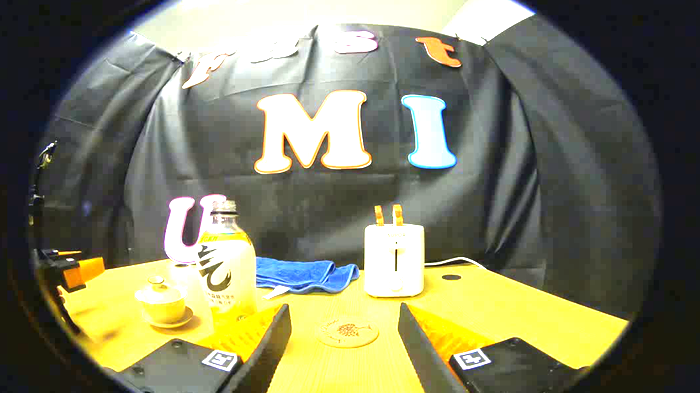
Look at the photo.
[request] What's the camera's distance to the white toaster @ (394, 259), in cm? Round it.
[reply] 39
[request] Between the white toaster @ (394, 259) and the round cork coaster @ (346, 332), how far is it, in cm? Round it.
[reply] 19
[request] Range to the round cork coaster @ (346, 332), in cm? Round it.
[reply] 25
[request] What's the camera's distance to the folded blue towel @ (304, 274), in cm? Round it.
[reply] 53
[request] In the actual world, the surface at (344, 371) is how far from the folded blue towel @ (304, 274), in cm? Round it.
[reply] 39
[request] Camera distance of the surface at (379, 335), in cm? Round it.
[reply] 24
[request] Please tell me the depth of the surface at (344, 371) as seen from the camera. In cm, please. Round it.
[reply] 16
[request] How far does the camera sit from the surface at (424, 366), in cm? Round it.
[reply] 7
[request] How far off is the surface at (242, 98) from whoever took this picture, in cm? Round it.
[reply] 68
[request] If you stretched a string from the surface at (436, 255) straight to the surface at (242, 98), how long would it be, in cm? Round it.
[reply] 97
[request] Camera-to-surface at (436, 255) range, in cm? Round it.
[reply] 64
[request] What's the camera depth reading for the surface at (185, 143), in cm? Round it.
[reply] 70
